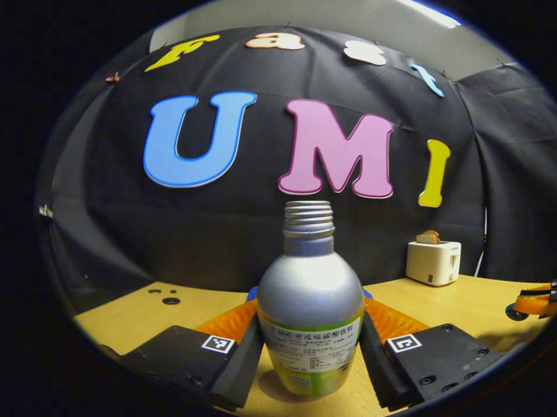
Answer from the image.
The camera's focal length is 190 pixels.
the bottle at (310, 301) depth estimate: 7 centimeters.
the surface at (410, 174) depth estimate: 50 centimeters.
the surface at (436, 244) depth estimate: 42 centimeters.
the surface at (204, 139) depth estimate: 45 centimeters.
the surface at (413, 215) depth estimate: 50 centimeters.
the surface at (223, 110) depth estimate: 46 centimeters.
